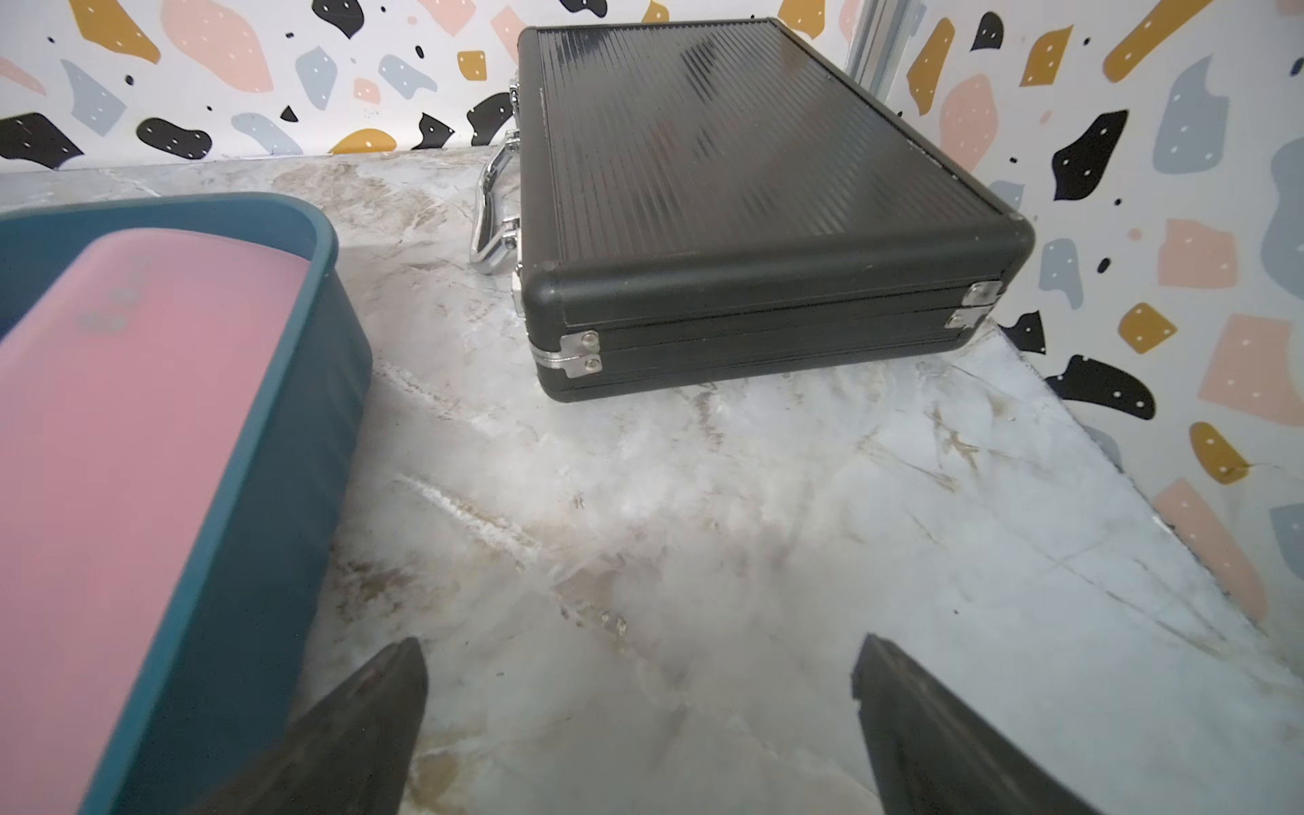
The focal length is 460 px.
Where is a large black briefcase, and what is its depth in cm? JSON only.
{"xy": [744, 230], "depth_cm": 17.7}
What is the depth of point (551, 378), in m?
0.187
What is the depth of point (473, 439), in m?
0.197
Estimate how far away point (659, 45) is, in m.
0.305
